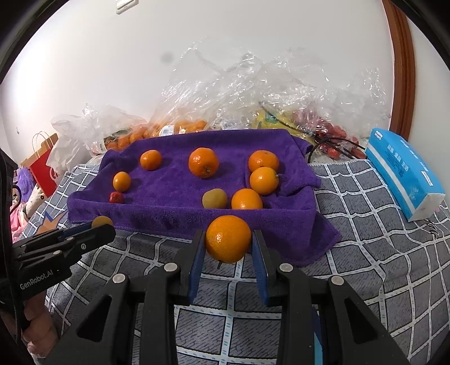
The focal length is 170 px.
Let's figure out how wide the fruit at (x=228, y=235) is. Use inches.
My estimate is 1.2 inches.
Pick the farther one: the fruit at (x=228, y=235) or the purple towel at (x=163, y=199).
The purple towel sits farther back.
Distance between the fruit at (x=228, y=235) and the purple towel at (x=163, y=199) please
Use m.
I get 0.150 metres.
